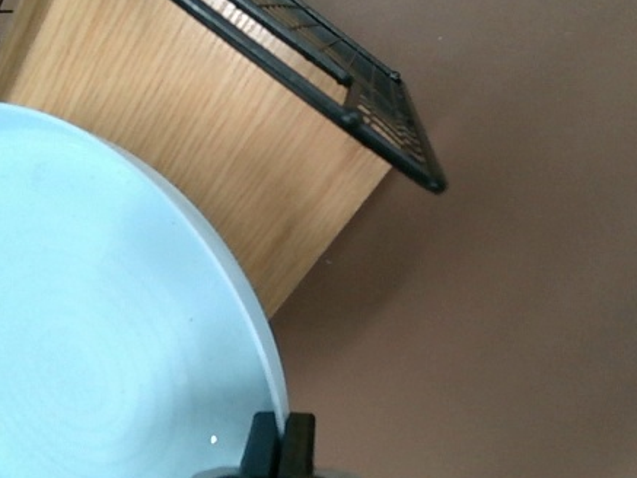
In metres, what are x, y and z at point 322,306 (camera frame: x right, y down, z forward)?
(0.003, 0.052, 0.432)

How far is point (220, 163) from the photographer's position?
0.771 ft

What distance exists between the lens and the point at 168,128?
231 mm

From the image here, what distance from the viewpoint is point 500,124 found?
370 millimetres

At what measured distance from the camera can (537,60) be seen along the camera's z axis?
0.354 metres

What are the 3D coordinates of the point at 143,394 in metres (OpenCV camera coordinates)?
(-0.061, 0.054, 0.195)

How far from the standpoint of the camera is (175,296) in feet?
0.568

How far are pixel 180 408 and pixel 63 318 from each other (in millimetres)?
53

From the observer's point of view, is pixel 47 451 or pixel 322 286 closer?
pixel 47 451

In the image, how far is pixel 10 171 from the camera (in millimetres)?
182

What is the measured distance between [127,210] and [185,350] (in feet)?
0.155

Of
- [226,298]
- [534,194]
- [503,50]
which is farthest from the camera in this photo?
[534,194]

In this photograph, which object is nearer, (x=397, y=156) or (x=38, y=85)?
(x=397, y=156)

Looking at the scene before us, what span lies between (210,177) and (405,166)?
0.398 feet

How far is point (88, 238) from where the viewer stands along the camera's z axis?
18.2cm

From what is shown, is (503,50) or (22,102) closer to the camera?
(22,102)

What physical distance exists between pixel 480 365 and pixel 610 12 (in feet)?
0.856

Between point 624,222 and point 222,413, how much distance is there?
0.326 metres

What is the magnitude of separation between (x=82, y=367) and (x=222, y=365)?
0.064 meters

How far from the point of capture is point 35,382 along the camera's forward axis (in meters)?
0.213

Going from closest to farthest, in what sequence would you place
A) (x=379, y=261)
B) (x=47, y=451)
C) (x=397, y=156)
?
(x=397, y=156) < (x=47, y=451) < (x=379, y=261)

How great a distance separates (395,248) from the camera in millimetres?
409

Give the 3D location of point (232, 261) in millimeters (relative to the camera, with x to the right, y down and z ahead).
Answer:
(-23, 6, 151)
